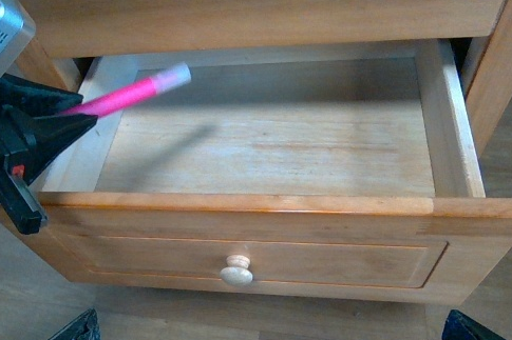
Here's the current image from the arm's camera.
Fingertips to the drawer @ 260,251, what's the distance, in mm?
210 millimetres in a straight line.
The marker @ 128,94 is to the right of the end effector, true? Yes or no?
No.
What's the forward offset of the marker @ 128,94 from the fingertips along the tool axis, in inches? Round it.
I'd say 9 inches.
